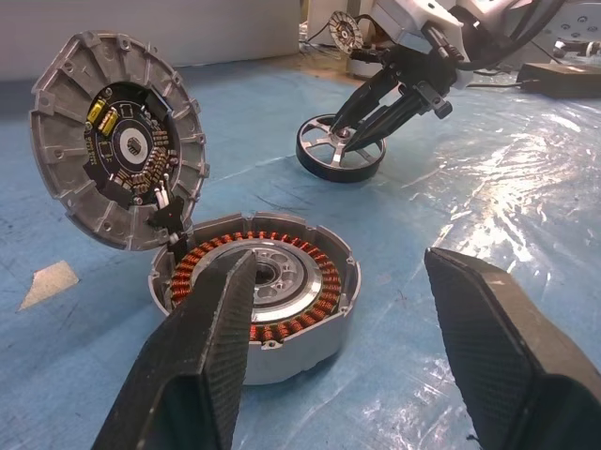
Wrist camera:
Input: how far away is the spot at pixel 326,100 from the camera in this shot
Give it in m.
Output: 0.545 m
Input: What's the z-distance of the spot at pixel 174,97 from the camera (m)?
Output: 0.179 m
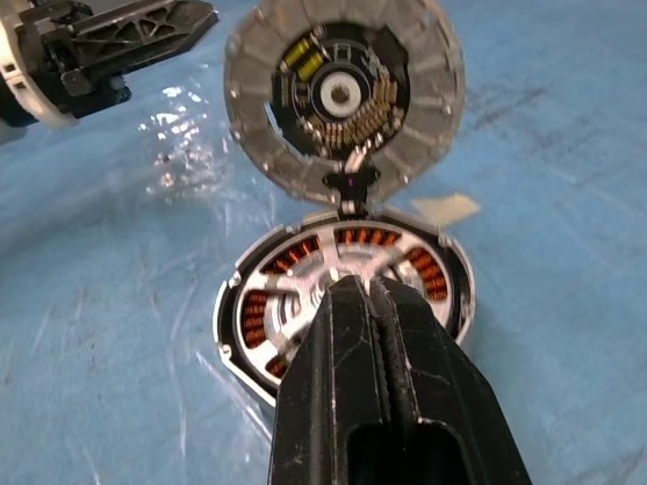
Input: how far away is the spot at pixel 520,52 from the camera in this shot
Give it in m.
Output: 0.342 m
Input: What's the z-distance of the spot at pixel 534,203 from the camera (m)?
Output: 0.222 m
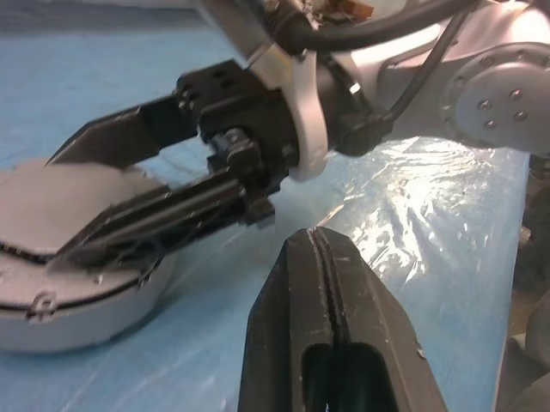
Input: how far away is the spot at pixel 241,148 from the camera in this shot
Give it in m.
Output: 0.125 m
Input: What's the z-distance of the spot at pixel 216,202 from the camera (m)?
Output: 0.122 m
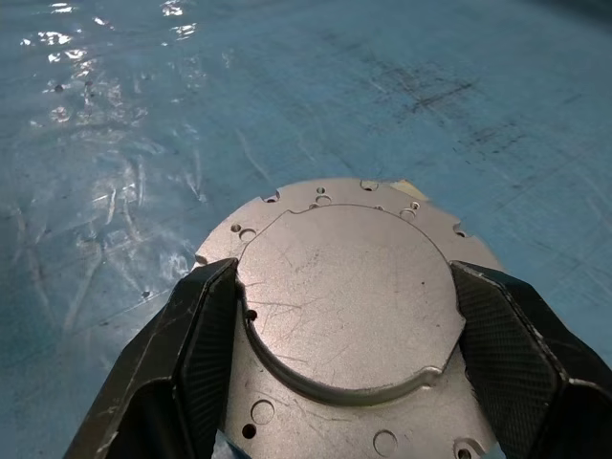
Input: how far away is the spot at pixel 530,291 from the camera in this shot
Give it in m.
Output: 0.078 m
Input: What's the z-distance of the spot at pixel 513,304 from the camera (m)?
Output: 0.074 m
